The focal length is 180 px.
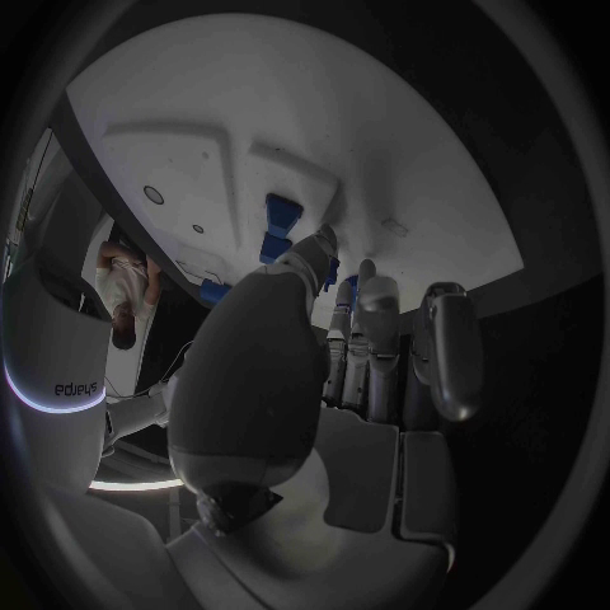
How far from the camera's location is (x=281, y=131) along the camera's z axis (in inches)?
2.70

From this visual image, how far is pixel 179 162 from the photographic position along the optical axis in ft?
0.253

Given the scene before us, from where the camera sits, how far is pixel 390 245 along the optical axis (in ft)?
0.398

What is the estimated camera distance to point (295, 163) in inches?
3.14

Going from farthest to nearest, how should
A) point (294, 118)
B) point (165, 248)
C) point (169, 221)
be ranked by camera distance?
point (165, 248) → point (169, 221) → point (294, 118)

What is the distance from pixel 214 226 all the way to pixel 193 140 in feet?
0.244

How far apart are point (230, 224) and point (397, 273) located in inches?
6.05

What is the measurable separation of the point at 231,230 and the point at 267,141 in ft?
0.260

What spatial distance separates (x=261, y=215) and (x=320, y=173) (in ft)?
0.165

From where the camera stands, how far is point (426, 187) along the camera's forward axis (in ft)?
0.236

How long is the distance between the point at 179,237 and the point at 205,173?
5.33 inches

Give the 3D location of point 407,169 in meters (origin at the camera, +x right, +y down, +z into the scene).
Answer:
(0.051, -0.056, 0.069)

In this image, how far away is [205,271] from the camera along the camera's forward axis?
0.202 m

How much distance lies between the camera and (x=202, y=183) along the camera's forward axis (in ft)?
0.305

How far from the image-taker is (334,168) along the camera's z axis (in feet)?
0.267

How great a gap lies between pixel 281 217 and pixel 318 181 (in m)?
0.027

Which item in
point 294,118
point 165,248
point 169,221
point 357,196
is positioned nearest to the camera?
point 294,118

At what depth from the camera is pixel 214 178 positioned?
0.089 meters

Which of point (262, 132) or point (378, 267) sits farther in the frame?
point (378, 267)

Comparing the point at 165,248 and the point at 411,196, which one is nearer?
the point at 411,196

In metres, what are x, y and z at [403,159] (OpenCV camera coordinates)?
(0.048, -0.058, 0.065)

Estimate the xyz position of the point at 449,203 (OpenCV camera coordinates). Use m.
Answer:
(0.083, -0.048, 0.073)

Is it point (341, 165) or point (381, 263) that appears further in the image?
point (381, 263)
